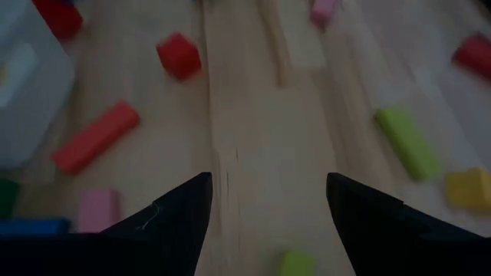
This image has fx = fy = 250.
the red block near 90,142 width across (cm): 2.4
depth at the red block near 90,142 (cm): 21.5
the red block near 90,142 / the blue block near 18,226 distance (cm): 7.7
